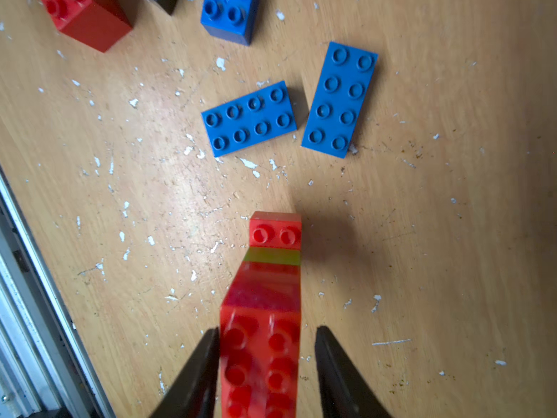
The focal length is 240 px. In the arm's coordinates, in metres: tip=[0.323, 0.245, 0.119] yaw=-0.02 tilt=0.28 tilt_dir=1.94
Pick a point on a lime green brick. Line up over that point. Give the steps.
Lime green brick: pixel (274, 256)
Going straight down, the gripper lands at: (262, 341)
Gap right in the picture: about 0.002 m
Gap up in the picture: about 0.017 m
Picture right, in the arm's axes = (cos(yaw), sin(yaw)) = (cos(-0.02), sin(-0.02)) = (1.000, -0.020)
Picture up, in the arm's axes = (-sin(yaw), cos(yaw)) = (0.020, 1.000)
Move = gap right * picture right + gap up * picture up = 0.002 * (1.000, -0.020) + 0.017 * (0.020, 1.000) = (0.002, 0.017) m
Target = tip + move = (0.323, 0.245) + (0.002, 0.017) = (0.325, 0.262) m
Length of the move = sqrt(0.002^2 + 0.017^2) = 0.017 m
Lined up to begin with (within 0.02 m)? 0.017 < 0.02, so yes
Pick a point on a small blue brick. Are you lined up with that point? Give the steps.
Small blue brick: pixel (348, 64)
Going straight down, the gripper lands at: (262, 341)
Gap right in the picture: about 0.044 m
Gap up in the picture: about 0.119 m
Picture right, in the arm's axes = (cos(yaw), sin(yaw)) = (cos(-0.02), sin(-0.02)) = (1.000, -0.020)
Picture up, in the arm's axes = (-sin(yaw), cos(yaw)) = (0.020, 1.000)
Move = gap right * picture right + gap up * picture up = 0.044 * (1.000, -0.020) + 0.119 * (0.020, 1.000) = (0.046, 0.118) m
Target = tip + move = (0.323, 0.245) + (0.046, 0.118) = (0.369, 0.363) m
Length of the move = sqrt(0.046^2 + 0.118^2) = 0.127 m
Lined up (within 0.02 m)? 0.127 >= 0.02, so no
